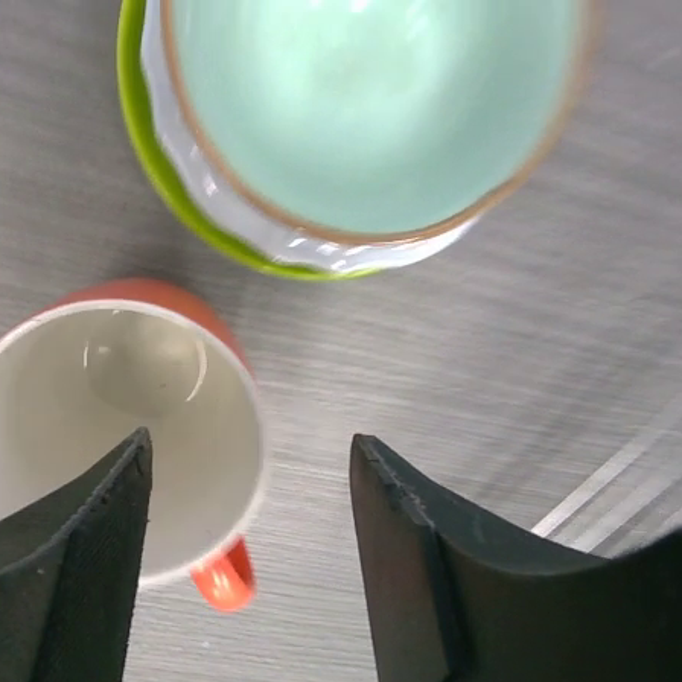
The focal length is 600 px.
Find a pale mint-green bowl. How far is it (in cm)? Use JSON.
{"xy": [369, 121], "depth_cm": 22.2}
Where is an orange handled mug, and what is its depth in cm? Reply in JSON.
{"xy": [133, 353], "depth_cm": 25.3}
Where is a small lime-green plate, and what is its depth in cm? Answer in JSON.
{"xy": [136, 105], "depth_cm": 21.0}
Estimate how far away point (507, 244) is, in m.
0.259
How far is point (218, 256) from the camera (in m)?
0.246
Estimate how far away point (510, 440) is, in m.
0.285
